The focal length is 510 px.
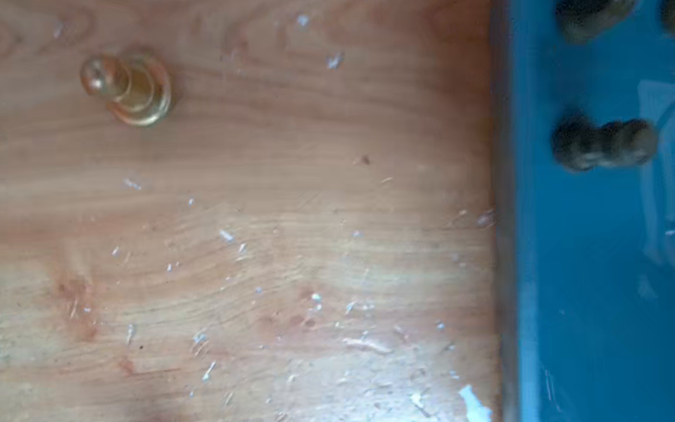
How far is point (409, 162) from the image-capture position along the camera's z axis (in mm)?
192

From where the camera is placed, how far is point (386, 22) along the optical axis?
0.616 feet

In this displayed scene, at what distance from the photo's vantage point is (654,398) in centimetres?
19.5

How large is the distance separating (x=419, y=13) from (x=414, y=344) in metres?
0.117

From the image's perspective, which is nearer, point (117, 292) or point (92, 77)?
point (92, 77)

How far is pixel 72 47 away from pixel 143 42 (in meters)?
0.026

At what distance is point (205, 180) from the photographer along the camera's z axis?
0.194m

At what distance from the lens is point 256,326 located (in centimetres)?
19.9

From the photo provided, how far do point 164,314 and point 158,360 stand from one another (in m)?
0.018

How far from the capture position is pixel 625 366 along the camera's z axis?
19.4 centimetres

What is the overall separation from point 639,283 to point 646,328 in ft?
0.058

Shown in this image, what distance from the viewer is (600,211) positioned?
7.42 inches

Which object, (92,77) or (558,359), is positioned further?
(558,359)

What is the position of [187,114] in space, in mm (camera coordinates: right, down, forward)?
(-55, -33, 192)

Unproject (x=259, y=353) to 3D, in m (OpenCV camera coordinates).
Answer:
(-0.030, 0.053, 0.200)

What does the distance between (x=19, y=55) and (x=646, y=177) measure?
0.771ft

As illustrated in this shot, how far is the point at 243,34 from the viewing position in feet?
0.620

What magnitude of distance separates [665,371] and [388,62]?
157 mm

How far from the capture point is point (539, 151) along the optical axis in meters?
0.188

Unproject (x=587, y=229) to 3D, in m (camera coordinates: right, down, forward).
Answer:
(0.095, 0.007, 0.189)

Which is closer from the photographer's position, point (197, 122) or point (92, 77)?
point (92, 77)
